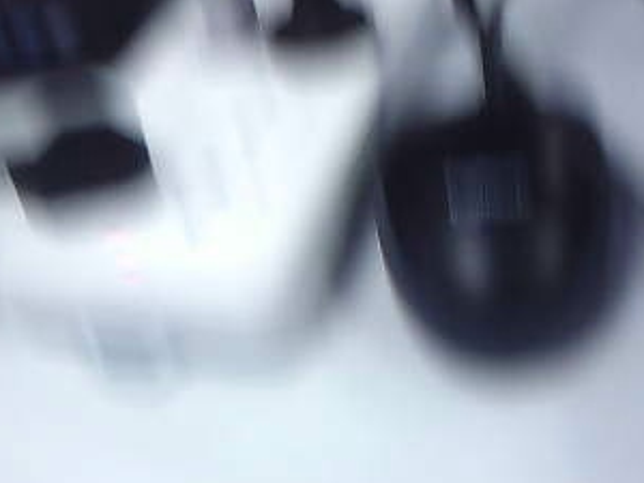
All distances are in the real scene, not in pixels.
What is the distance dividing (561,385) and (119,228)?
118mm

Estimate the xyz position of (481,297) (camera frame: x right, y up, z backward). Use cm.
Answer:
(3.7, -1.3, -23.0)

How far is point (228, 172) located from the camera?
0.885 ft

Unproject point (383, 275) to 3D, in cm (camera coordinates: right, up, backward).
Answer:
(1.7, -0.9, -27.3)

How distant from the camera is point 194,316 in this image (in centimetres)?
24.5

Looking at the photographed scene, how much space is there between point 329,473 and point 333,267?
0.223ft

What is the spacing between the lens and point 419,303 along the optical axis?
236 millimetres

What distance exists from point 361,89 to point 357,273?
59 millimetres

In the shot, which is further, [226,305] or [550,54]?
[550,54]

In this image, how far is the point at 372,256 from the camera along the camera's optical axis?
27.9 centimetres

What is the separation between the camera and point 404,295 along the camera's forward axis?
0.240m

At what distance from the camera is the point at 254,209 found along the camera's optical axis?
0.255 m

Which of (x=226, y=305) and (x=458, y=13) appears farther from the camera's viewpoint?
(x=458, y=13)

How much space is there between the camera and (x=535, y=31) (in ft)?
1.199

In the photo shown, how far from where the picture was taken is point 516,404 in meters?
0.232

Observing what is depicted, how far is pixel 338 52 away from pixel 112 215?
0.094m

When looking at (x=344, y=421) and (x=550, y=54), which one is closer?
(x=344, y=421)

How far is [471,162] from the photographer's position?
0.245m

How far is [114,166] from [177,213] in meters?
0.021

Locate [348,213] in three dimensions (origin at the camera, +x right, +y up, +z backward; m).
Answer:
(0.008, 0.008, -0.275)
